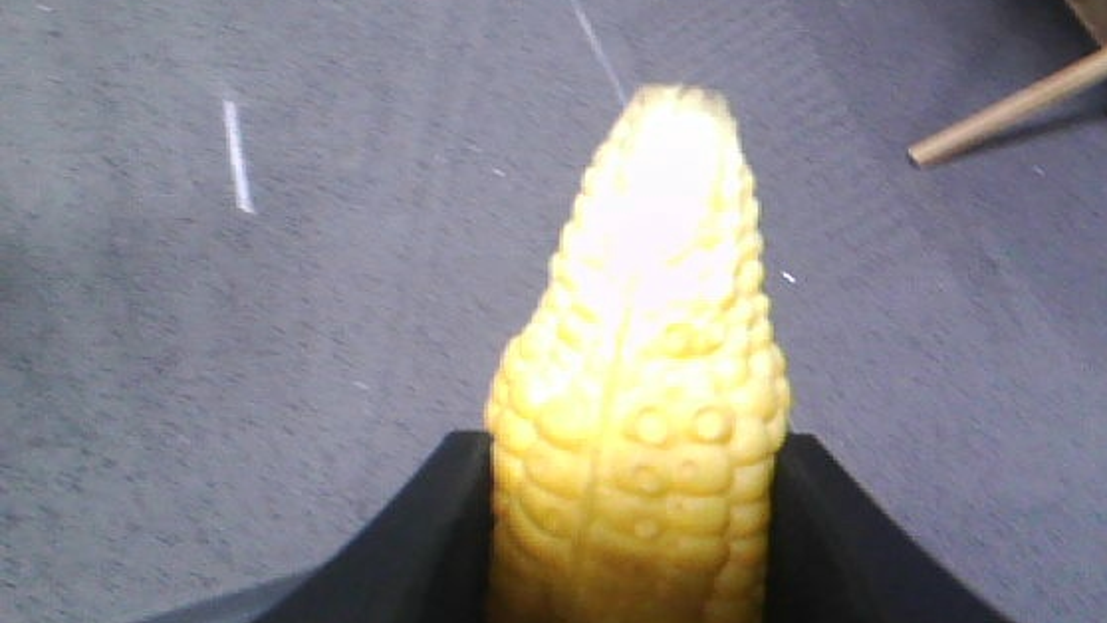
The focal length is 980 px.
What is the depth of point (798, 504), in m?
0.100
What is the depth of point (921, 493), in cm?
57.0
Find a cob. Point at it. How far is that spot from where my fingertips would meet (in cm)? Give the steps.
Where the fingertips would meet: at (634, 503), depth ≈ 12.0 cm
Cob: at (637, 411), depth ≈ 10.6 cm
Forward = object depth − fingertip depth = 10.6 − 12.0 = -1.4 cm
Right of the fingertips ≈ 0.0 cm
Down from the fingertips ≈ -1.3 cm
Total distance = √(forward² + right² + down²) = √((-1.4)² + 0.0² + (-1.3)²) = 1.9 cm
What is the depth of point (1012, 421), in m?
0.617
